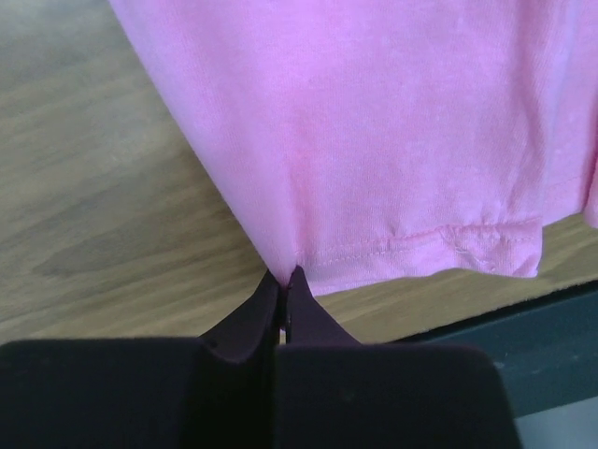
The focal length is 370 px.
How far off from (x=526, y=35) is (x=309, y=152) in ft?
0.234

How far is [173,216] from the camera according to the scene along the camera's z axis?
12.8 cm

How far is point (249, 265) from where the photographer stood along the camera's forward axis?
14.7cm

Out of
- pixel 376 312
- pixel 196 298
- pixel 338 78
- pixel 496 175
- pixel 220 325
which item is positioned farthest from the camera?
pixel 376 312

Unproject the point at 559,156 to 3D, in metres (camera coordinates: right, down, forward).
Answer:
(0.094, -0.026, 0.133)

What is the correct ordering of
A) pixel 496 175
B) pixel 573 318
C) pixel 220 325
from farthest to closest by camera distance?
pixel 573 318 → pixel 496 175 → pixel 220 325

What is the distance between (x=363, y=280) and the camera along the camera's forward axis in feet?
0.505

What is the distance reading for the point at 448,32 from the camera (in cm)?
10.3

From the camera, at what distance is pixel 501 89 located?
0.115m

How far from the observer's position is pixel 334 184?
0.420 feet

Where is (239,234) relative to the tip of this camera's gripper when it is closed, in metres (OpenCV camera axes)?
(-0.017, -0.017, -0.013)

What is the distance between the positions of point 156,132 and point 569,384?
29.9 cm

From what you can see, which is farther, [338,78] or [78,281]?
[78,281]

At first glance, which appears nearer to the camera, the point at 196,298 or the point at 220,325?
the point at 220,325

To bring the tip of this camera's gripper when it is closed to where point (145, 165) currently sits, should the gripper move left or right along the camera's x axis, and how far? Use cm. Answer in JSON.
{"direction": "left", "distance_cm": 4.3}

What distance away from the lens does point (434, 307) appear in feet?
0.590

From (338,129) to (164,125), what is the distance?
5.3cm

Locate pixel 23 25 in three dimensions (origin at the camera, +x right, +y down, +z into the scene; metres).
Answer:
(-0.068, -0.050, 0.089)

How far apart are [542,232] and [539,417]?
213mm

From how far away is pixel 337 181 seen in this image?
0.128 meters

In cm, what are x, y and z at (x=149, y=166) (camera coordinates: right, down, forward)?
(-4.8, -2.0, 11.6)

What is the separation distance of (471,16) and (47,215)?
0.476 feet

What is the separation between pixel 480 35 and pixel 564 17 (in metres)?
0.022

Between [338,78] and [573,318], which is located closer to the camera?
[338,78]

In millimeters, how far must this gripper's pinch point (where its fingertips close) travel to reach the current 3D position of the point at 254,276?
13

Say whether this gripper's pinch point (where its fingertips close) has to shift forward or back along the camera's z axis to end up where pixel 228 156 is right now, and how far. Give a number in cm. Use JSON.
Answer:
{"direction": "back", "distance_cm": 3.3}

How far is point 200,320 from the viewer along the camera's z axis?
163 millimetres
